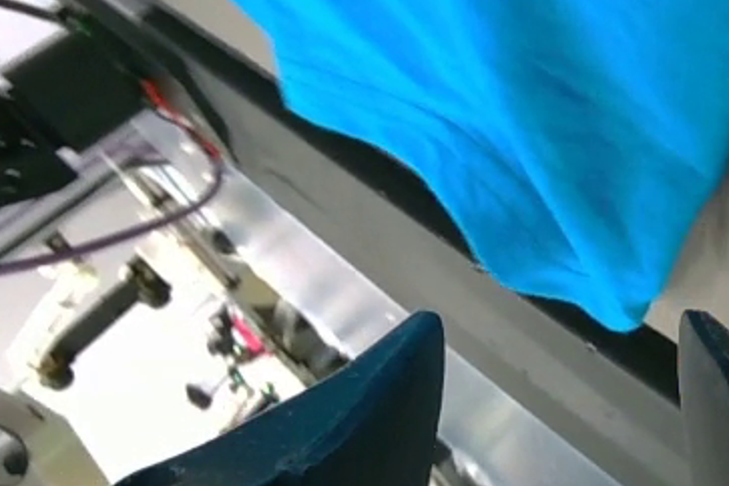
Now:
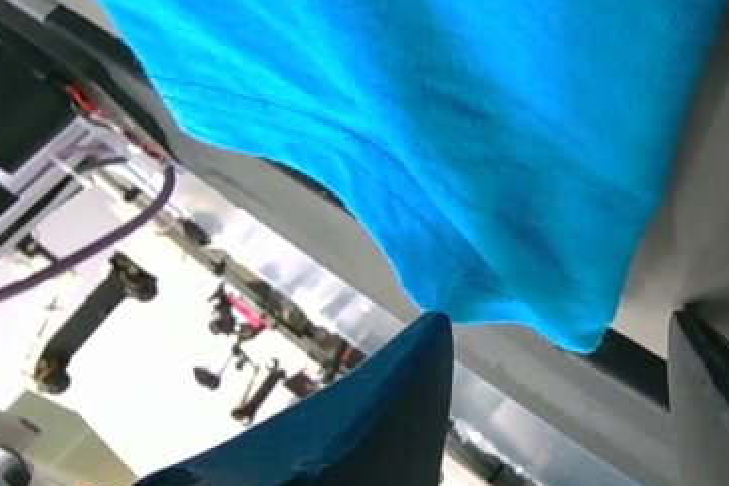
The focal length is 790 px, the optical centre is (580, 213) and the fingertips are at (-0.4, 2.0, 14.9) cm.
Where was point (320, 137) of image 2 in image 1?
[415, 123]
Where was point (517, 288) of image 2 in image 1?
[585, 255]
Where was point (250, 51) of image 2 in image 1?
[373, 41]
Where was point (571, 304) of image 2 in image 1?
[629, 273]
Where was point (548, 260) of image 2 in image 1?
[615, 231]
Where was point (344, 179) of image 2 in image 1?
[431, 162]
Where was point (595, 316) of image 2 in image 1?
[647, 288]
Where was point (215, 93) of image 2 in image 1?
[330, 76]
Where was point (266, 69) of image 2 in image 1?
[383, 58]
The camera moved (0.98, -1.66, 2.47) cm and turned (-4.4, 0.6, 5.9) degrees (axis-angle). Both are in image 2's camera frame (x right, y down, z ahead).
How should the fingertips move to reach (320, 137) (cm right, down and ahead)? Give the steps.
Same point in image 1: (415, 123)
Lens distortion: small
Corrected for the turn = (415, 123) rotated by (4.4, -0.6, -5.9) degrees = (393, 79)
Parallax in x = 393 - 320 = 73 px
Pixels from centre = 393 - 580 = -187 px
Depth = (focal length * move right - pixels from centre * move ahead) / parallax = (790 * 0.98 - (-187) * 2.47) / 73 = (774.2 - (-461.89)) / 73 = 1236.09 / 73 = 16.9 cm
Right of the camera = (x - centre x) * depth / focal length = (320 - 580) * 16.9 / 790 = -5.6 cm
Down from the camera = (y - centre y) * depth / focal length = (137 - 213) * 16.9 / 790 = -1.6 cm
Offset = (right, down, depth) - fingertips = (-5.6, -1.6, 16.9) - (-0.4, 2.0, 14.9) = (-5.2, -3.6, 2.0) cm
Is that point where the fingertips would close? no
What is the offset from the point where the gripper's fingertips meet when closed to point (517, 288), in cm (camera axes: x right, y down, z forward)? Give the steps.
Same point in image 1: (585, 255)
Lens distortion: small
Corrected for the turn = (585, 255) rotated by (4.4, -0.6, -5.9) degrees = (578, 194)
Parallax in y = 194 - 288 = -94 px
Pixels from centre = 194 - 213 = -19 px
Depth = (focal length * move down - pixels from centre * move ahead) / parallax = (790 * (-1.66) - (-19) * 2.47) / (-94) = (-1311.4 - (-46.93)) / (-94) = -1264.47 / (-94) = 13.5 cm
Right of the camera = (x - centre x) * depth / focal length = (517 - 580) * 13.5 / 790 = -1.1 cm
Down from the camera = (y - centre y) * depth / focal length = (288 - 213) * 13.5 / 790 = 1.3 cm
Offset = (right, down, depth) - fingertips = (-1.1, 1.3, 13.5) - (-0.4, 2.0, 14.9) = (-0.7, -0.7, -1.4) cm
Is that point where the fingertips would close? maybe
